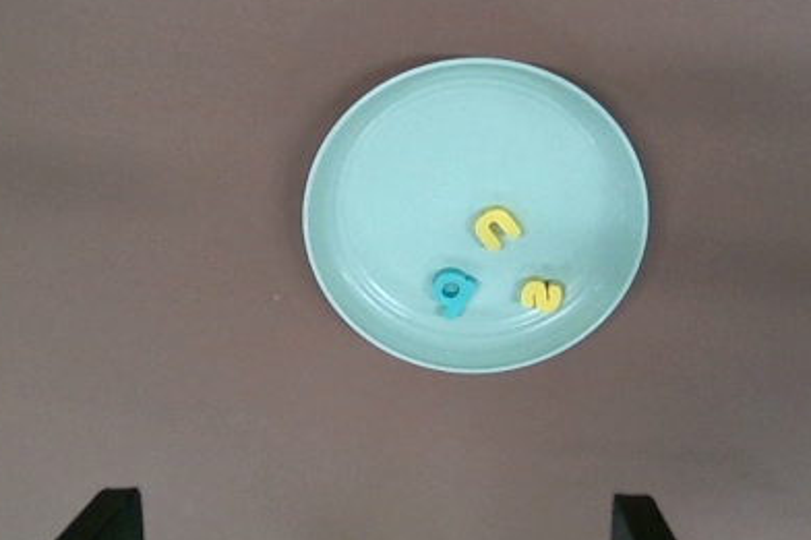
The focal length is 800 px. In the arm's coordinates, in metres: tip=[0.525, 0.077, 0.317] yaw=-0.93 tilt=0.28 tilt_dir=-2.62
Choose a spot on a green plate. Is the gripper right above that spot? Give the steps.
Green plate: pixel (392, 187)
Spot straight below the gripper: (431, 114)
Error right in the picture ≈ -0.023 m
Error up in the picture ≈ -0.045 m
Picture right, in the arm's axes = (cos(yaw), sin(yaw)) = (cos(-0.93), sin(-0.93)) = (0.598, -0.802)
Picture up, in the arm's axes = (-sin(yaw), cos(yaw)) = (0.802, 0.598)
Move = error right × picture right + error up × picture up = -0.023 × (0.598, -0.802) + (-0.045) × (0.802, 0.598) = (-0.050, -0.008) m
New position = tip + move = (0.525, 0.077) + (-0.050, -0.008) = (0.475, 0.069) m
Length of the move = √((-0.050)² + (-0.008)²) = 0.051 m
Lined up (within 0.02 m)? 0.051 ≥ 0.02, so no
